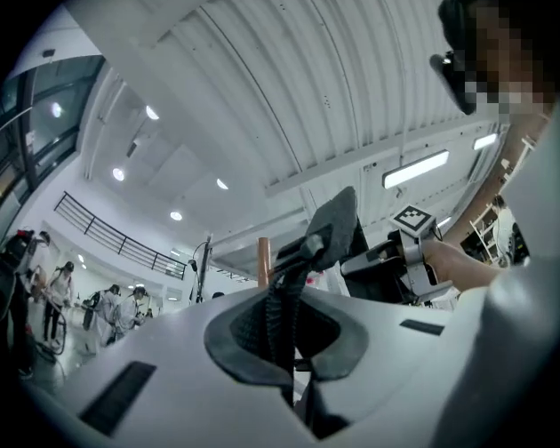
- point x=374, y=188 to point x=262, y=161 depth separation: 48.5 cm
- farther target (point x=296, y=146, point x=292, y=105): point x=296, y=146
- camera depth of point x=367, y=126: 105.2 cm
- measured depth of point x=257, y=117: 94.7 cm
- estimated depth of point x=372, y=130: 108.2 cm
- point x=374, y=188–point x=262, y=161 distance: 170.9 cm
- point x=296, y=146–point x=257, y=117 distance: 45.8 cm
